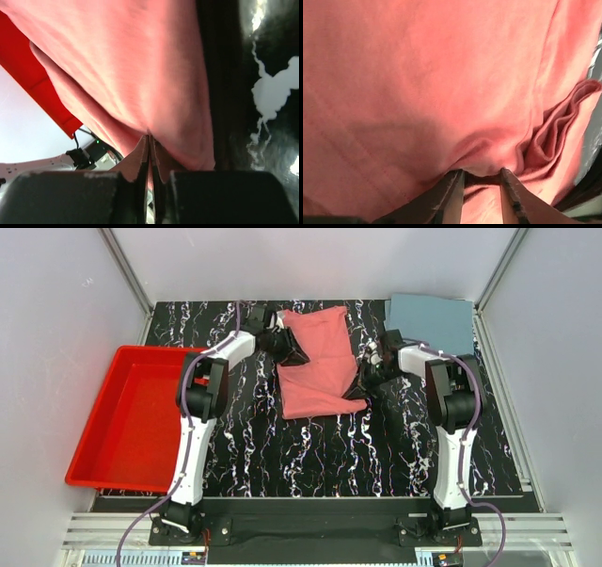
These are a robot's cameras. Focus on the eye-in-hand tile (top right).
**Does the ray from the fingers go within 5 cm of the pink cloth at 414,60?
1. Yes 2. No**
2. No

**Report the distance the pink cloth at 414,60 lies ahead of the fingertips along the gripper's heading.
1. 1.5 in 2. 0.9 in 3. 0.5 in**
3. 0.5 in

